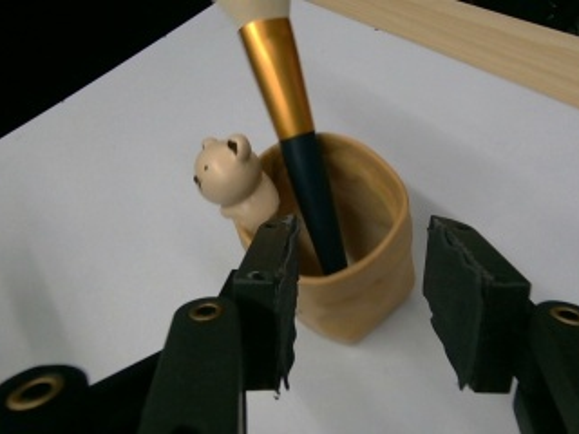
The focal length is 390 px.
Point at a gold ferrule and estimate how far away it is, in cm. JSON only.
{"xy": [266, 33], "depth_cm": 16.0}
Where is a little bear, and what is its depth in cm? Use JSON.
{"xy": [232, 179], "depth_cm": 14.8}
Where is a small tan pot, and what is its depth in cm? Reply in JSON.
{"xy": [348, 299], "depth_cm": 15.2}
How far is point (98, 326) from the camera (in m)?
0.242
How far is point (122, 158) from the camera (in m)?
0.325
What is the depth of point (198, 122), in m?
0.326
